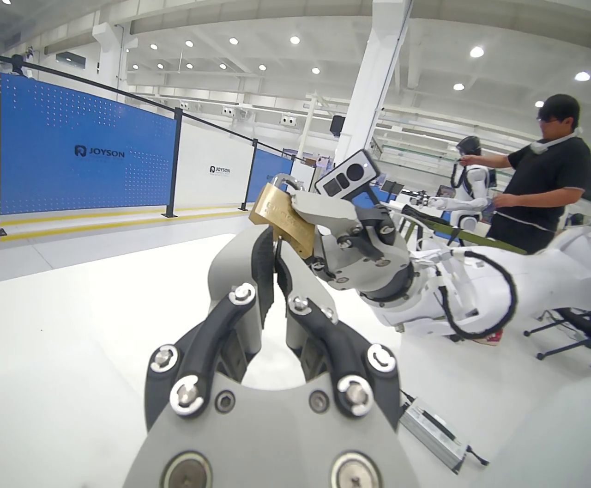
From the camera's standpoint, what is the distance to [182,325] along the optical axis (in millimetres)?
348

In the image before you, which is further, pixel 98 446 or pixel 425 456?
pixel 425 456

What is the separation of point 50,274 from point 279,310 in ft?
1.384

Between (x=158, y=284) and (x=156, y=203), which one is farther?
(x=156, y=203)

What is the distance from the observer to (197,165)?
265.0cm

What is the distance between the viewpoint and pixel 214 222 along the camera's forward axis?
108.93 inches

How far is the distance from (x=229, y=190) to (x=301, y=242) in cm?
339.1

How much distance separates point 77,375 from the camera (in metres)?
0.232

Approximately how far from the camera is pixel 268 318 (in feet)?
1.360

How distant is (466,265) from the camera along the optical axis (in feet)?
0.707

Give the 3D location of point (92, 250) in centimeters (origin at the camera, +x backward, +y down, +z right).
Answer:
(-149.2, 2.9, -131.5)

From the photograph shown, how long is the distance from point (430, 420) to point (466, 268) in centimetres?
114.1

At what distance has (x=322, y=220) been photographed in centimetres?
14.2

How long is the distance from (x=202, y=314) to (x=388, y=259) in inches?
12.68

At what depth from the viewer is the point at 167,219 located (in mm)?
2425

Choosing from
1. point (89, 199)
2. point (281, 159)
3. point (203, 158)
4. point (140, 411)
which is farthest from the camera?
point (281, 159)

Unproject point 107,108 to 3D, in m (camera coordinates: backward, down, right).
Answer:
(-1.671, -1.111, -1.381)

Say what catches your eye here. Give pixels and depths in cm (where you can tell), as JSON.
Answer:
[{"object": "brass padlock", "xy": [280, 216], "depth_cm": 12.9}, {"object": "key", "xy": [278, 245]}]
